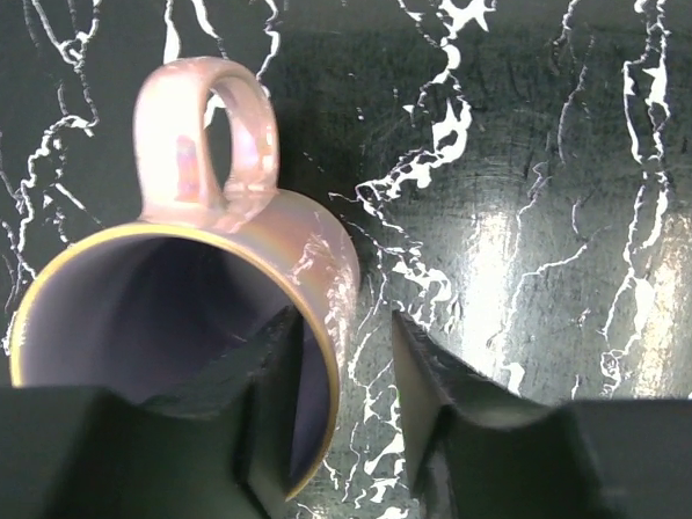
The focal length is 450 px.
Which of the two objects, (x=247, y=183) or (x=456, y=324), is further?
(x=456, y=324)

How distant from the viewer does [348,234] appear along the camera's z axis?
8.65 inches

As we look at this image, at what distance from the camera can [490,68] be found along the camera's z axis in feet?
0.647

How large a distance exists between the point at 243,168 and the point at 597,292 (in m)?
0.175

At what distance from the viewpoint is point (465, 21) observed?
0.194 meters

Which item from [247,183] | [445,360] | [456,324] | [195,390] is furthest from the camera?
[456,324]

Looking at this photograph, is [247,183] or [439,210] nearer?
[247,183]

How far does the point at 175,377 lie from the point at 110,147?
117 millimetres

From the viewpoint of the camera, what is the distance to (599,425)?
1.33 inches

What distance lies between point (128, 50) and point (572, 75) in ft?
0.658

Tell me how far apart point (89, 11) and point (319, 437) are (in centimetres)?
21.1

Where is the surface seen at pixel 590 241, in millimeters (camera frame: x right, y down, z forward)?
(116, -9, 211)

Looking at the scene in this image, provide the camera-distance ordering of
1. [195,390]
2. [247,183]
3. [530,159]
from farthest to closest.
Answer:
1. [530,159]
2. [247,183]
3. [195,390]

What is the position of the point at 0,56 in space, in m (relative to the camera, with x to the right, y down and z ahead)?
(-0.162, -0.095, 0.214)

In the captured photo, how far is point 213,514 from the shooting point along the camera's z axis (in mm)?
68

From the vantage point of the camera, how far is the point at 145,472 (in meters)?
0.047

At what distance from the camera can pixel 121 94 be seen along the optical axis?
0.213 metres

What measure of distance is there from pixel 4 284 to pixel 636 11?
0.332m

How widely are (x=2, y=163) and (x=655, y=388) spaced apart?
0.348 meters

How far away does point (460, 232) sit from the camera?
0.706ft

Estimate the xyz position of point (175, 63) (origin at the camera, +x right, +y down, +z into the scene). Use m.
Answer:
(-0.046, -0.053, 0.122)

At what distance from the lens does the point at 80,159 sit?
22.2cm

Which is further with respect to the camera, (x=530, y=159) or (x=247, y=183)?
(x=530, y=159)
